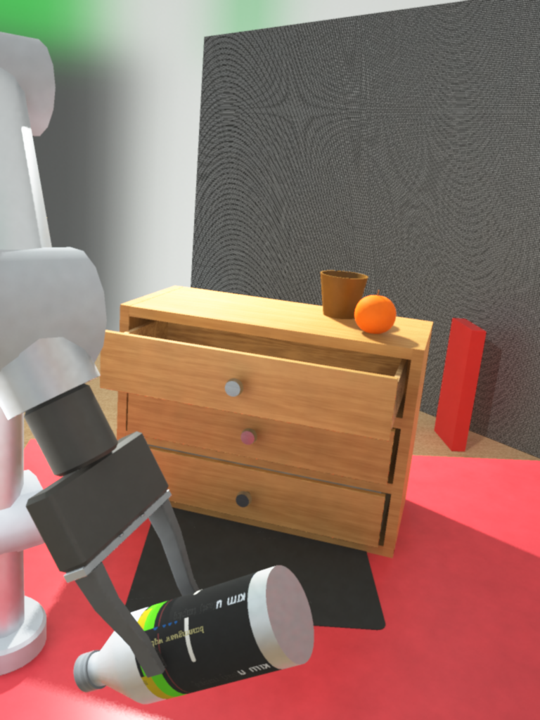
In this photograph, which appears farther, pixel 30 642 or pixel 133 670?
pixel 30 642

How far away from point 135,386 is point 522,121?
3.43m

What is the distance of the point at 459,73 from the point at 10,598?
13.269 ft

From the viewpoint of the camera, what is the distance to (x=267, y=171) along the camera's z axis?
545.3cm

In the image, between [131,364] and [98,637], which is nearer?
[98,637]

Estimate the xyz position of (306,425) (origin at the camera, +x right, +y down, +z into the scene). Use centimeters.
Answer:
(5.5, 9.7, 101.3)

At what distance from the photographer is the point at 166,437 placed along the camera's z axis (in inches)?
47.34

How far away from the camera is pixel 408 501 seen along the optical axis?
4.444 feet

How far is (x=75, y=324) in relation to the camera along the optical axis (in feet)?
1.61

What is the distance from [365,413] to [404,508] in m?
0.42

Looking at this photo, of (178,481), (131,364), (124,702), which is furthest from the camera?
(178,481)

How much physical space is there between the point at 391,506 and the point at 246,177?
4882mm

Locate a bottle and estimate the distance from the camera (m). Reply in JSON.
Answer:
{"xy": [209, 639], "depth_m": 0.481}

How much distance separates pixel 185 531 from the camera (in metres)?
1.17

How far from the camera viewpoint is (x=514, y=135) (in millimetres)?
3823

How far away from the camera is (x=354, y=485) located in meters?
1.14

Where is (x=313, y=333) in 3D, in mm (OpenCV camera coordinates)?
(71, -42, 1095)

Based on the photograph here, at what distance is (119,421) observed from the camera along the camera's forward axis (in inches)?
48.64
